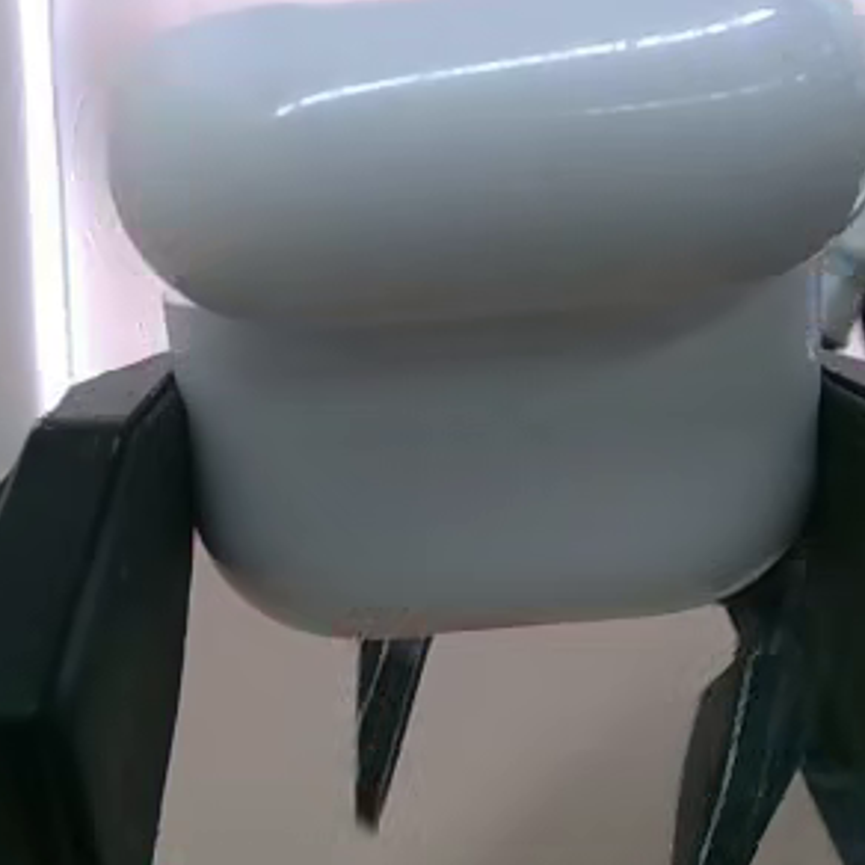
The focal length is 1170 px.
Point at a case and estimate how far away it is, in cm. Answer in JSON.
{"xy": [499, 327], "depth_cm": 8.3}
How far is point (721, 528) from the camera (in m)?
0.090
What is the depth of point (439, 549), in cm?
8.9
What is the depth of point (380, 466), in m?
0.086
